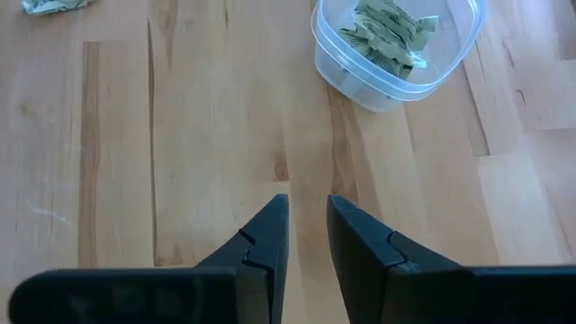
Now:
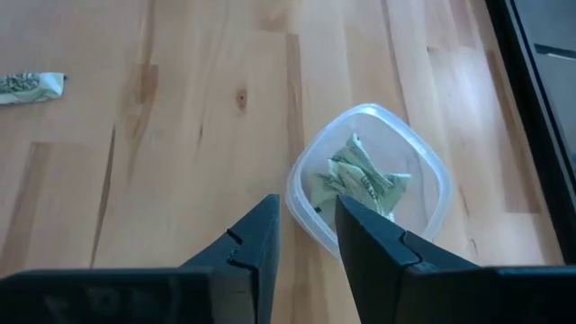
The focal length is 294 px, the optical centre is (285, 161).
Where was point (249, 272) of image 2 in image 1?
on the gripper
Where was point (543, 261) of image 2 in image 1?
out of view
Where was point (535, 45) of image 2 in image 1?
out of view
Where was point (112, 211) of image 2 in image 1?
[160, 91]
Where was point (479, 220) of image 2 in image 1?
[525, 71]
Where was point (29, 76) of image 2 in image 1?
out of view
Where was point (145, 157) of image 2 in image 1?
[179, 43]
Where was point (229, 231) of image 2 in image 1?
on the gripper
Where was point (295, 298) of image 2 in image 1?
[335, 151]
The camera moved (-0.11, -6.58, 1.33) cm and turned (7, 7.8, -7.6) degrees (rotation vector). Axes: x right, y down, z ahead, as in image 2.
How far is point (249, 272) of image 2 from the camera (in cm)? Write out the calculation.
Same point in image 1: it moves with the camera, so can't triangulate
Depth ≈ 5.5 cm
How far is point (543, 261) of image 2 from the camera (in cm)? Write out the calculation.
Same point in image 1: out of view, so can't triangulate
Depth ≈ 23.9 cm
